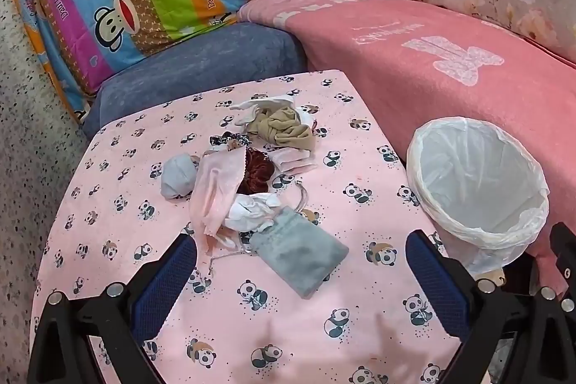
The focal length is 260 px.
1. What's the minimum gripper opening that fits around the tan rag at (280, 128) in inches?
The tan rag at (280, 128): about 2.2 in.
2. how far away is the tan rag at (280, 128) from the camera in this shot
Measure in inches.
Looks like 14.2 in.
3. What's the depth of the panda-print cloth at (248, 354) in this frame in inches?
Looks like 7.8 in.
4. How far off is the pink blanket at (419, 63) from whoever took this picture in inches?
Maybe 18.6 in.
